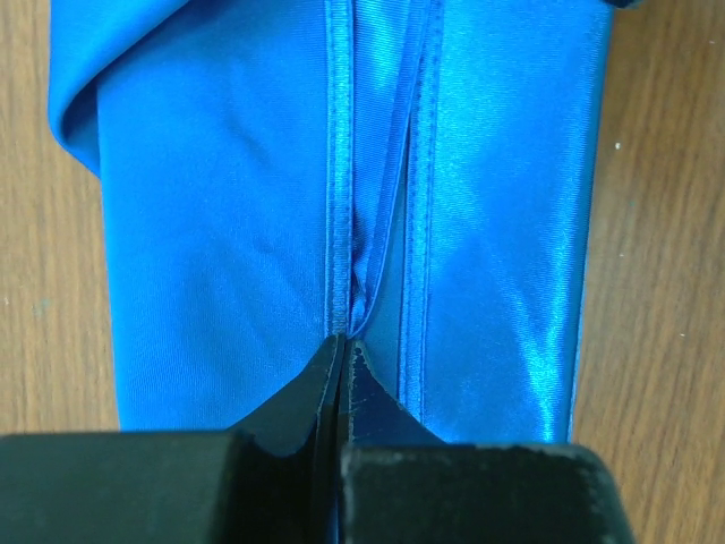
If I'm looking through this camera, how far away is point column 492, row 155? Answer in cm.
13.5 cm

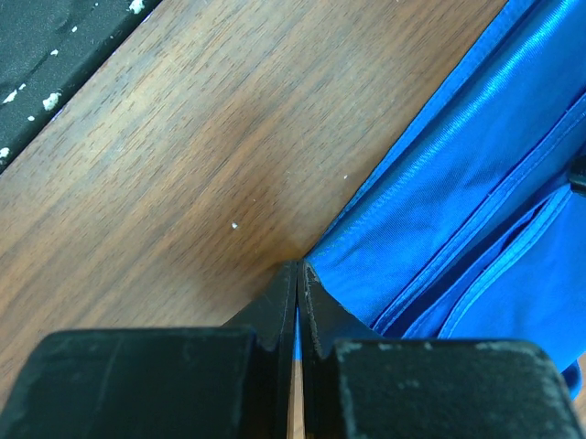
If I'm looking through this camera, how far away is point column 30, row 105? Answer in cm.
11.5 cm

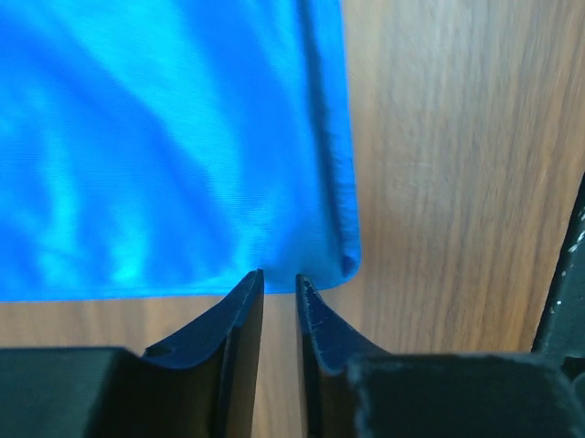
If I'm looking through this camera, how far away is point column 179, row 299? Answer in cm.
18.3 cm

